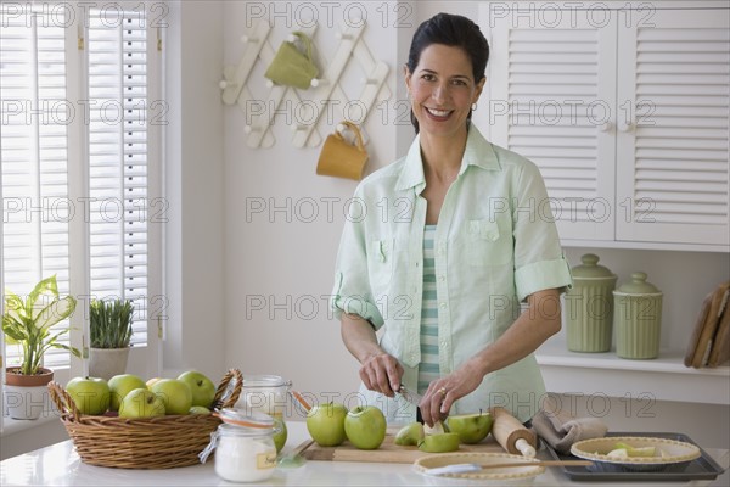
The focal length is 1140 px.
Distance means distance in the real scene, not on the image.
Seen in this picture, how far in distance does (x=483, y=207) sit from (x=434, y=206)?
0.38 ft

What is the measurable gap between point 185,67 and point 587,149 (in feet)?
4.67

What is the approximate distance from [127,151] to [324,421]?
191 cm

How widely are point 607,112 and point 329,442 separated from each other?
1913 mm

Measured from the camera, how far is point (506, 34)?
150 inches

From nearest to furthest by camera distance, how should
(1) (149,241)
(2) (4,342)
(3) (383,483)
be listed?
1. (3) (383,483)
2. (2) (4,342)
3. (1) (149,241)

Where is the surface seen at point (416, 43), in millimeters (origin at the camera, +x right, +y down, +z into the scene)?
(117, -452, 2564)

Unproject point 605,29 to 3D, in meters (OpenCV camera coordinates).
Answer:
(0.78, -0.70, 3.70)

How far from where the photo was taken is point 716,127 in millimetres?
3631

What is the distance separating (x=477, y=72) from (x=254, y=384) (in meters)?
0.87

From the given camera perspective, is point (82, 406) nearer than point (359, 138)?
Yes

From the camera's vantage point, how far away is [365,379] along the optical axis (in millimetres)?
2449

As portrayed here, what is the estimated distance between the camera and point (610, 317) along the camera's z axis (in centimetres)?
385

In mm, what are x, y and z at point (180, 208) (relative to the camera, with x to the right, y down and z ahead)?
(-653, -123, 4023)

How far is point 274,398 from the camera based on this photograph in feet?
7.35

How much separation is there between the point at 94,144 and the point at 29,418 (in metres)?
0.93

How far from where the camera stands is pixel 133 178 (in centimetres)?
390

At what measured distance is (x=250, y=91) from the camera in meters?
4.23

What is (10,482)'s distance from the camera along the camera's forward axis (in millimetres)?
2033

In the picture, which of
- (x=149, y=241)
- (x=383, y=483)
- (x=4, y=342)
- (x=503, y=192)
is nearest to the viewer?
(x=383, y=483)

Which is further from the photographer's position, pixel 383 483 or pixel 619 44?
pixel 619 44

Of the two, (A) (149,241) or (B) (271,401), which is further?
(A) (149,241)

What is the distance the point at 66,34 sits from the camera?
3.50 m
